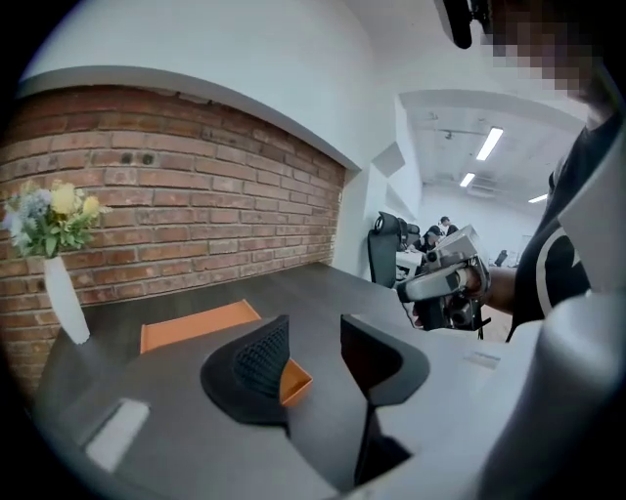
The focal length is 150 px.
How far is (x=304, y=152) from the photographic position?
2.347ft

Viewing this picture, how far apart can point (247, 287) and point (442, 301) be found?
60.2cm

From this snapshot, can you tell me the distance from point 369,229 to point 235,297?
3.214ft

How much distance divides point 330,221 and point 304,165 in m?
0.42

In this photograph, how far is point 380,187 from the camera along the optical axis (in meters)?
1.10

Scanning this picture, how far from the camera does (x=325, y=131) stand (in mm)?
591

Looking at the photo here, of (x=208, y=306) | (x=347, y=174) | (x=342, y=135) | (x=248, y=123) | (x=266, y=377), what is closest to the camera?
(x=266, y=377)

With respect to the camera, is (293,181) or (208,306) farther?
(293,181)

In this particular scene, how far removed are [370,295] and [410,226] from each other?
253.1 centimetres

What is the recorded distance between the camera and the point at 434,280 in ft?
0.47

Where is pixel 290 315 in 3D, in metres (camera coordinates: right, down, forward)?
(-0.073, 0.217, 0.435)

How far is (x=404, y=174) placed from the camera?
186.3 cm

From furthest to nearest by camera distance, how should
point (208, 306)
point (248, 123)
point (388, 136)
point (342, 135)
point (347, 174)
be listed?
point (347, 174) > point (388, 136) > point (342, 135) > point (248, 123) > point (208, 306)

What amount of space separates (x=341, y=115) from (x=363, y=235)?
2.550 ft

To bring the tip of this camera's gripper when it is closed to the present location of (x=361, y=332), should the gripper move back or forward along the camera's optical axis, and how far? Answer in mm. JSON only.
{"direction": "back", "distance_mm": 38}

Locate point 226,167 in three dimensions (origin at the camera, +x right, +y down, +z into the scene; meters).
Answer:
(-0.327, -0.297, 0.463)

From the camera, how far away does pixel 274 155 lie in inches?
23.39

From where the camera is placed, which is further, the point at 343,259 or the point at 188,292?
the point at 343,259

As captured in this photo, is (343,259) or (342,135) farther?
(343,259)

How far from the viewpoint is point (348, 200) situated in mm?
1031

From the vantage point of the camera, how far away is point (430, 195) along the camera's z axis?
445.1 cm

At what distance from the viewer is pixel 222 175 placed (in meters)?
0.46

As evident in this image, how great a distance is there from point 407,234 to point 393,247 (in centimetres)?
83.9

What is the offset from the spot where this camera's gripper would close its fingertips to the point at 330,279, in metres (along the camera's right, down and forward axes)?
(0.072, 0.113, 0.622)

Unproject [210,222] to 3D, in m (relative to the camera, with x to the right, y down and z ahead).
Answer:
(-0.379, -0.092, 0.472)

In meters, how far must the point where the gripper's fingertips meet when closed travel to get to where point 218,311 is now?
0.31

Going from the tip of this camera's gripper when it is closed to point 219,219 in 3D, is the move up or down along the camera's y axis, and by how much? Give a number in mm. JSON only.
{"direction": "up", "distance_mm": 159}
